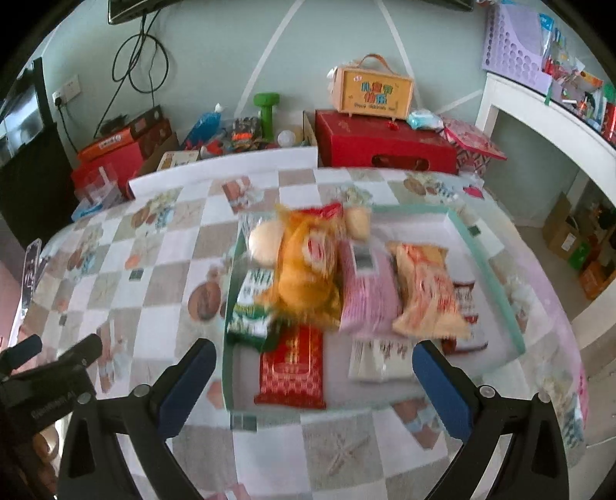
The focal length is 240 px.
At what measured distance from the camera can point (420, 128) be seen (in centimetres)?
49.9

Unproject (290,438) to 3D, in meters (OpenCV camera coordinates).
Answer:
(-0.018, 0.140, 0.162)

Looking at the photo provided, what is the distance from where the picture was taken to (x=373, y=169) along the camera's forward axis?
0.401 m

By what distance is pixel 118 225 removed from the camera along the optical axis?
1.049 ft

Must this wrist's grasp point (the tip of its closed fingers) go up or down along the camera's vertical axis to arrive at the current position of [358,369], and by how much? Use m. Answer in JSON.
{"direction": "down", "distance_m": 0.046}

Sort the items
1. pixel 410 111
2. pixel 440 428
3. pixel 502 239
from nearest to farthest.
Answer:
1. pixel 440 428
2. pixel 502 239
3. pixel 410 111

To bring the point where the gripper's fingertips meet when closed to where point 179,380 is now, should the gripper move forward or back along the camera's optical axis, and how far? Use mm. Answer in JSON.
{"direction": "back", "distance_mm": 60}

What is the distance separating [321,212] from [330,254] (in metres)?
0.089

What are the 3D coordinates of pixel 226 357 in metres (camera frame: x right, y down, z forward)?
(-0.075, 0.076, 0.189)

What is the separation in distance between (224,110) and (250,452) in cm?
76.6

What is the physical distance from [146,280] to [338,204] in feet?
0.874

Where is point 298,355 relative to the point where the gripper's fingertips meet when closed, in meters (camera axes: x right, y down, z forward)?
(-0.013, 0.036, 0.065)

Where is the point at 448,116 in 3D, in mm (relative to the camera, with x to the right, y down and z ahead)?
(470, -533, 583)

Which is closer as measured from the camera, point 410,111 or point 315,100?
point 410,111

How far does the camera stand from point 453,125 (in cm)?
49.3

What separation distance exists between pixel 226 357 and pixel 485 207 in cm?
47.6

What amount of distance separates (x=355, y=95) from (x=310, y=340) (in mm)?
587

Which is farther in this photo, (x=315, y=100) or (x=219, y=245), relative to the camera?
(x=315, y=100)

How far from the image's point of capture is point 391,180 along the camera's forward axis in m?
0.380

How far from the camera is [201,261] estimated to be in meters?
0.277

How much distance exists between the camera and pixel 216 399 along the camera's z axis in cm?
18.0

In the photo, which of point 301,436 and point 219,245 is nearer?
point 301,436

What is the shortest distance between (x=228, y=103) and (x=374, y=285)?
674mm

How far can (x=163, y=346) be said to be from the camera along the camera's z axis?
20.6 centimetres

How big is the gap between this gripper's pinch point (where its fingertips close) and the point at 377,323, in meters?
0.062

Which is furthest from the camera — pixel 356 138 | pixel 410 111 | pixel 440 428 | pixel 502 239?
pixel 410 111

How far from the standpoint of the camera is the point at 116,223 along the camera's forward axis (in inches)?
12.69
